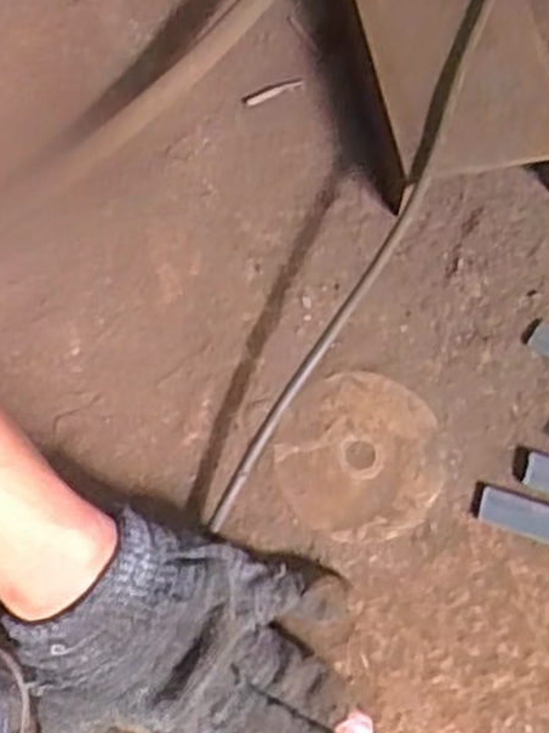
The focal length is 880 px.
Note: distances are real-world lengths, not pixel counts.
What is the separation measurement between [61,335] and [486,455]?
244 millimetres

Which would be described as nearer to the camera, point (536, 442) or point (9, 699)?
point (9, 699)

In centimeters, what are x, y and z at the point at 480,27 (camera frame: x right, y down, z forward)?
(12.4, -20.4, 52.0)

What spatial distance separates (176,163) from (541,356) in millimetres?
247

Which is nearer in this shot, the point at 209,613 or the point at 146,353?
the point at 209,613

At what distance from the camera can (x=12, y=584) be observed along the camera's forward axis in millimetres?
376

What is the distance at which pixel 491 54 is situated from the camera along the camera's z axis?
1.700 ft

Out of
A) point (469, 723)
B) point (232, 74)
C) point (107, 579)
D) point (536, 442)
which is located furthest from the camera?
point (232, 74)

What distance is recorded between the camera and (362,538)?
46.0cm

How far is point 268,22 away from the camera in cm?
55.4

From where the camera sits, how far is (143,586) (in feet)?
1.30

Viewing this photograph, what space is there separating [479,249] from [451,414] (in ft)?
0.35

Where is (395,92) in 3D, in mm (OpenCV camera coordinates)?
(70, -159, 504)

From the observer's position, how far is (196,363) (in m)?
0.49

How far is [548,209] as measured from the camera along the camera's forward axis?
1.742 feet

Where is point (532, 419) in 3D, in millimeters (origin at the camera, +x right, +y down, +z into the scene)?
(143, 29, 485)

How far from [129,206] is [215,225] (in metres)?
0.05

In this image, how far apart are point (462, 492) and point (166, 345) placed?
18.2 cm

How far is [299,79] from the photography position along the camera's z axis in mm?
566

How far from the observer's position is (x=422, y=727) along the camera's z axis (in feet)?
1.42

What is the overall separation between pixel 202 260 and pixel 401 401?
0.14 m

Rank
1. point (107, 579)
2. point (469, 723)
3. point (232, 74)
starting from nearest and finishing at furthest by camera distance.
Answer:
point (107, 579), point (469, 723), point (232, 74)

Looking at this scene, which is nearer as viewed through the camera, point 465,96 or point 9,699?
point 9,699
